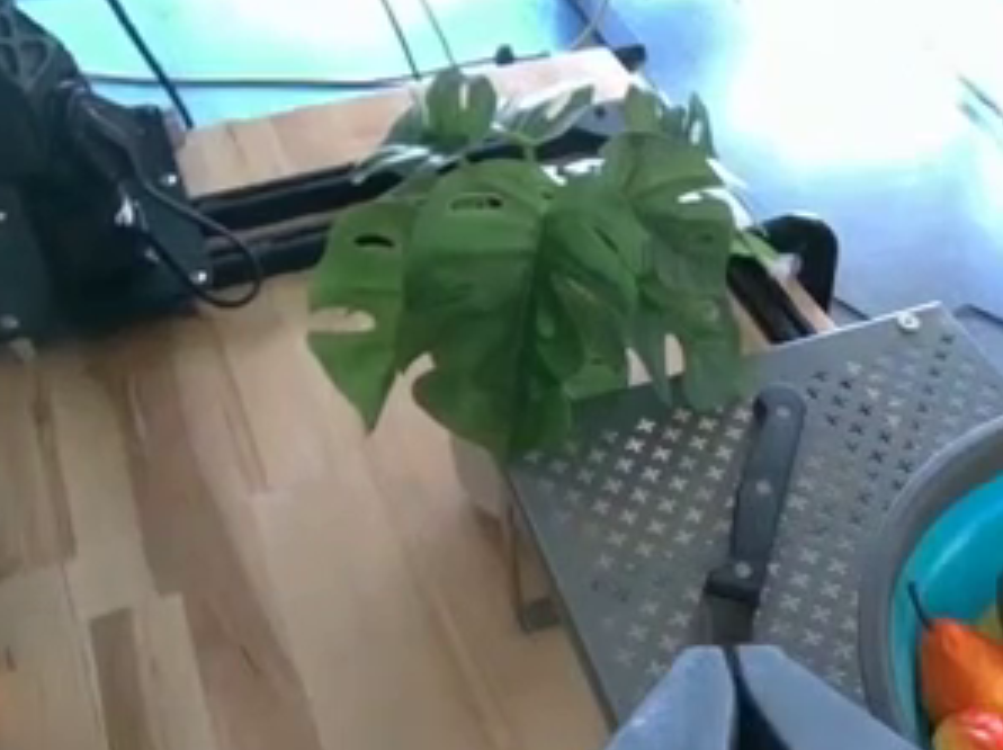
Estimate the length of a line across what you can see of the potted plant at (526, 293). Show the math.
Real size ≈ 16.6 cm
Endpoints: (316, 274), (730, 312)
Apparent size = √((730 - 316)² + (312 - 274)²) = 416 px
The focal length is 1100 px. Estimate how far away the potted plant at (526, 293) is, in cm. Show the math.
Depth = focal length · real size / apparent size = 1100 · 16.6 / 416 = 43.9 cm
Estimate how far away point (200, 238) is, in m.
0.675
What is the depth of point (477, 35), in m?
2.497
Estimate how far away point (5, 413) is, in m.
0.610
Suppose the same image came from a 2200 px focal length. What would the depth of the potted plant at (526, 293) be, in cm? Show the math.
Depth = focal length · real size / apparent size = 2200 · 16.6 / 416 = 87.8 cm
